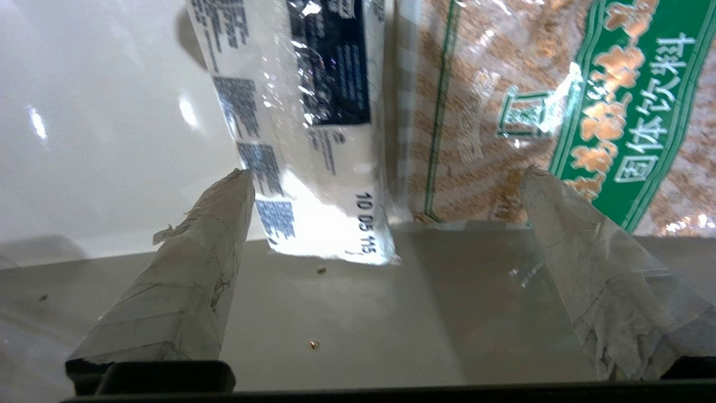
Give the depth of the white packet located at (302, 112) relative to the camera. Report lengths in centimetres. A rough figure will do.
19 cm
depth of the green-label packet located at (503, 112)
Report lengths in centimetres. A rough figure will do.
20 cm
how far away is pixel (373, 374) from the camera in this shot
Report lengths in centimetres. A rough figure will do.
23 cm
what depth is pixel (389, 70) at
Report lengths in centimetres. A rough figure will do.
22 cm
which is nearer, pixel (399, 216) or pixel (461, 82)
pixel (461, 82)
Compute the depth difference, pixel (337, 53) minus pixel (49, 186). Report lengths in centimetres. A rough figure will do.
-11 cm
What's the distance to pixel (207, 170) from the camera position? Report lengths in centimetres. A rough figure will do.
26 cm
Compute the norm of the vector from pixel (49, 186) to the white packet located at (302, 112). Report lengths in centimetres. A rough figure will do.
23 cm
